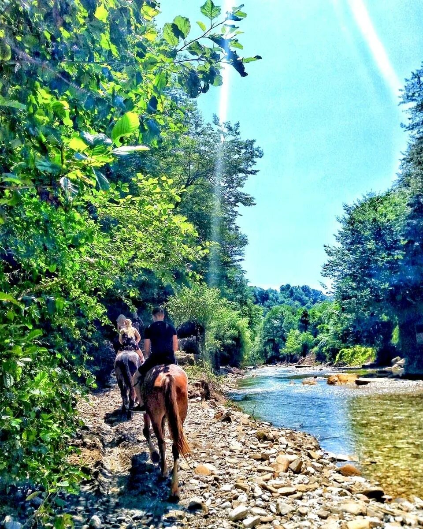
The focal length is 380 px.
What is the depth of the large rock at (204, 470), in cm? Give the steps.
Edges: (194, 469), (216, 469)
Actual size ≈ 34.1 cm
Size in the image = 216 - 194 = 22 px
Distance = focal length · actual size / size in the image = 380 · 34.1 / 22 = 589.0 cm
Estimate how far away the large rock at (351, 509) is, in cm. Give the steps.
Edges: (339, 505), (366, 513)
Actual size ≈ 33.0 cm
Size in the image = √((366 - 339)² + (513 - 505)²) = 28 px
Distance = focal length · actual size / size in the image = 380 · 33.0 / 28 = 447.9 cm
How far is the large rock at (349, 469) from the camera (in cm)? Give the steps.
Edges: (337, 470), (359, 469)
Actual size ≈ 36.5 cm
Size in the image = √((359 - 337)² + (470 - 469)²) = 22 px
Distance = focal length · actual size / size in the image = 380 · 36.5 / 22 = 630.5 cm
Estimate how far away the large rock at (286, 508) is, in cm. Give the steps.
Edges: (276, 509), (295, 509)
Actual size ≈ 21.9 cm
Size in the image = 295 - 276 = 19 px
Distance = focal length · actual size / size in the image = 380 · 21.9 / 19 = 438.0 cm
